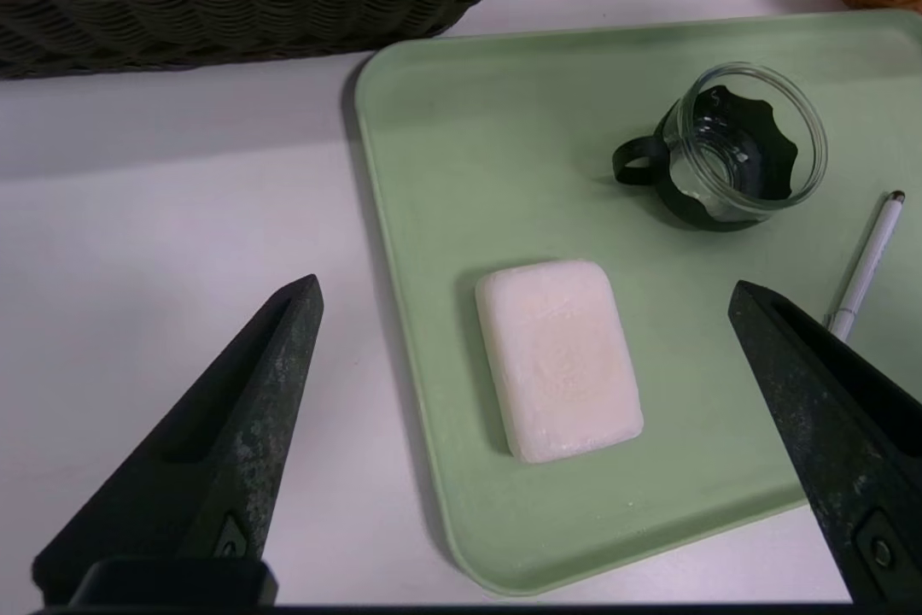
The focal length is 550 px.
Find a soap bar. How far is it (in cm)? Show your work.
Pixel: (559, 359)
Opposite edges: (536, 264), (582, 453)
Apparent size = sqrt((582 - 536)^2 + (453 - 264)^2) = 195 px
Actual size: about 8.5 cm
Depth = focal length * actual size / apparent size = 550 * 8.5 / 195 = 24.0 cm
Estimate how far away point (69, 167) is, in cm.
24.7
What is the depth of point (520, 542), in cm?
24.6
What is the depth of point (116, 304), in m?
0.24
